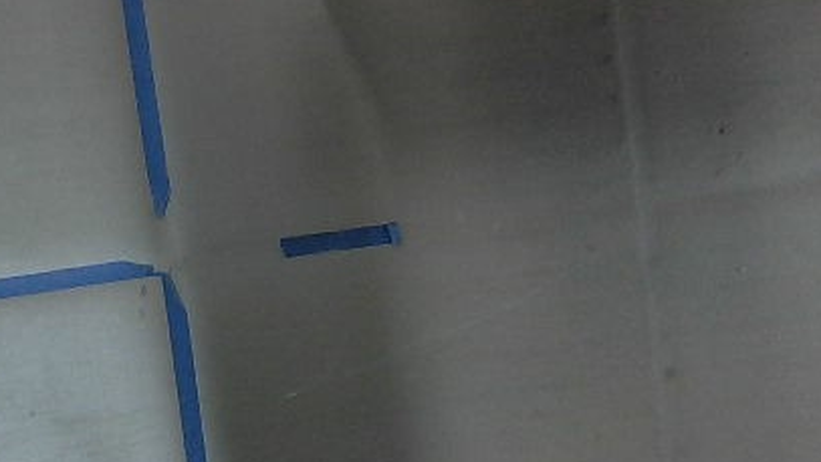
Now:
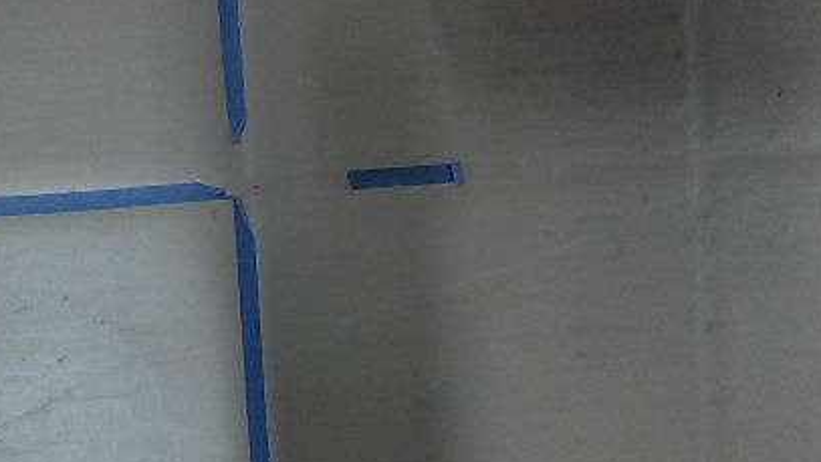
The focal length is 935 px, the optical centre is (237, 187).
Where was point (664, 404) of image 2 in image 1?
[626, 460]
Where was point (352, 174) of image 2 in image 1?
[284, 242]
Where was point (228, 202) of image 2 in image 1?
[157, 279]
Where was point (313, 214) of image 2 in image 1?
[247, 286]
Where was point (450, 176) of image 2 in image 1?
[387, 237]
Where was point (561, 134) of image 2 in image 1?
[499, 186]
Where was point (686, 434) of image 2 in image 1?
out of view
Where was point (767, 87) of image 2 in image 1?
[708, 124]
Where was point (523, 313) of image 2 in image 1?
[473, 375]
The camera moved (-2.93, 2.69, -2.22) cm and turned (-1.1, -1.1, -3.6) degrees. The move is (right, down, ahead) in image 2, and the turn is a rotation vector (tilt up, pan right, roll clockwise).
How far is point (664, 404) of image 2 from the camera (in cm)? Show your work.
Same point in image 1: (626, 460)
Lens distortion: small
Without the rotation = (626, 460) rotated by (1.1, 1.1, 3.6) degrees = (627, 467)
Disparity in y = 467 - 404 = 63 px
Pixels from centre = 467 - 187 = 280 px
Depth = (focal length * move down - pixels from centre * move ahead) / disparity = (935 * 2.69 - 280 * (-2.22)) / 63 = (2515.15 - (-621.6)) / 63 = 3136.75 / 63 = 49.8 cm
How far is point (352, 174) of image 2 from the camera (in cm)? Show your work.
Same point in image 1: (284, 242)
Lens distortion: small
Without the rotation = (284, 242) rotated by (1.1, 1.1, 3.6) degrees = (299, 227)
Disparity in x = 299 - 352 = -53 px
Pixels from centre = 299 - 237 = 62 px
Depth = (focal length * move right - pixels from centre * move ahead) / disparity = (935 * (-2.93) - 62 * (-2.22)) / (-53) = (-2739.55 - (-137.64)) / (-53) = -2601.91 / (-53) = 49.1 cm
